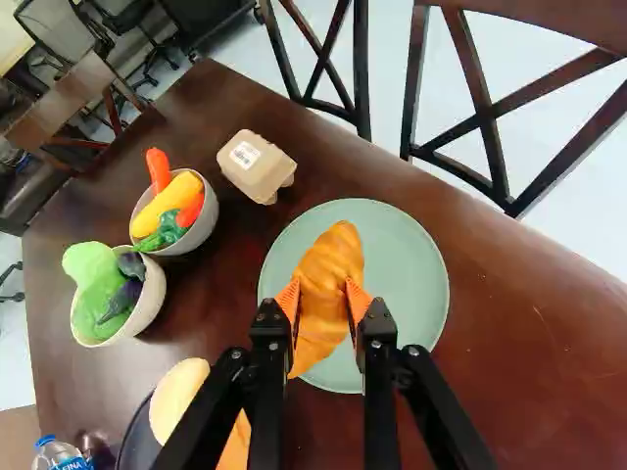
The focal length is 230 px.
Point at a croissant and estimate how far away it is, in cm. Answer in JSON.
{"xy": [331, 269], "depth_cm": 18.9}
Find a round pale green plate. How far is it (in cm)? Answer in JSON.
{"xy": [413, 259], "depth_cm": 30.5}
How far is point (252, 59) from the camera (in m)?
2.07
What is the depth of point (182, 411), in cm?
27.2
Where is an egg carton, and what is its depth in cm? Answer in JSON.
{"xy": [258, 166], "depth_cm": 37.5}
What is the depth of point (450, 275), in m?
0.29
